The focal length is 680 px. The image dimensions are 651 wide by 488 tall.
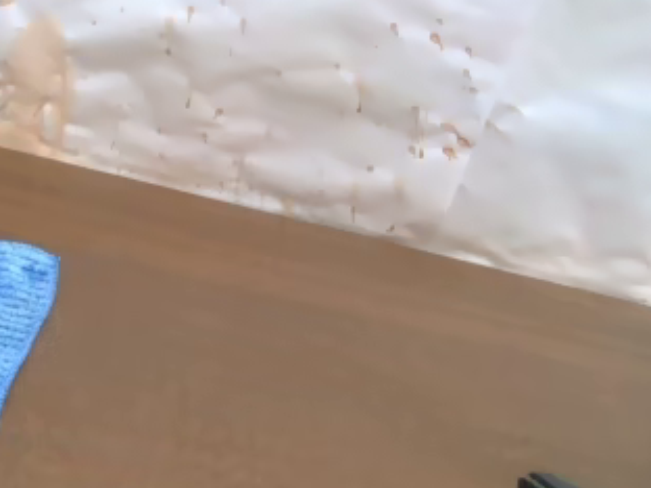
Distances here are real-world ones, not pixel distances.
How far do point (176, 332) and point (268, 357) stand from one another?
0.06 meters

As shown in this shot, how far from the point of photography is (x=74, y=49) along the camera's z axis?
0.56 metres

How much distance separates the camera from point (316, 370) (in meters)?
0.45

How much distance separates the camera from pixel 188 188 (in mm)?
625

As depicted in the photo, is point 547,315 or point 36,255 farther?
point 547,315

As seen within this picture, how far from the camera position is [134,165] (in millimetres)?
607

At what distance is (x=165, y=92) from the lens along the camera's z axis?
1.917 ft

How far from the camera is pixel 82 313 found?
40.3cm

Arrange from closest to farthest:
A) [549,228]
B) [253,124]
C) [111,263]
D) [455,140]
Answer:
[111,263], [253,124], [455,140], [549,228]

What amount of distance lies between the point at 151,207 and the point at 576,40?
0.39 m

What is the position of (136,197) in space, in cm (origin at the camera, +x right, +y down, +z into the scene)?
(-16.4, -4.1, 57.3)

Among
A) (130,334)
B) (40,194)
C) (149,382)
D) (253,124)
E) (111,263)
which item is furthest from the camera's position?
(253,124)

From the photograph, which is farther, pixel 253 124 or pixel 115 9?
pixel 253 124

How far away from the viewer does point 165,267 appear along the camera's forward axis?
0.49 metres

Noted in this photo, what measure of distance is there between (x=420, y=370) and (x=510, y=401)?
6.4cm

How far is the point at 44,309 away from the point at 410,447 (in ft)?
0.76

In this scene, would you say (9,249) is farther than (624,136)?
No

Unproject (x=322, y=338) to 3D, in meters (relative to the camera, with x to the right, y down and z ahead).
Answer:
(-0.004, 0.066, 0.479)

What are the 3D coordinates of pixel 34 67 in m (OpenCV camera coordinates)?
(-0.251, -0.155, 0.554)

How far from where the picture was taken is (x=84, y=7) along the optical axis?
54.3 cm

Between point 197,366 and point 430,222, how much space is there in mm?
341

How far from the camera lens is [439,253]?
0.69 metres

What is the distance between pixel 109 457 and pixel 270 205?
36.5cm
